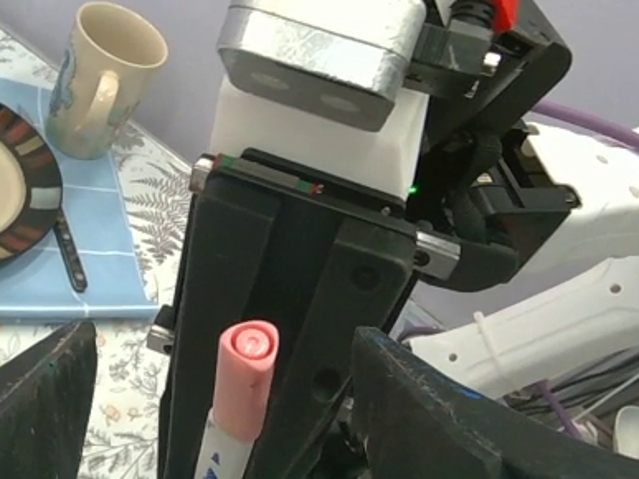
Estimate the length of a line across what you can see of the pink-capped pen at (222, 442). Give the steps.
Actual span ≈ 1.2 cm
Endpoints: (203, 439), (252, 448)
Apparent span = √((252 − 203)² + (448 − 439)²) = 50 px
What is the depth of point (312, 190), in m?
0.180
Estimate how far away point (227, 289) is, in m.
0.180
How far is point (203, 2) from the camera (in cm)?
70.1
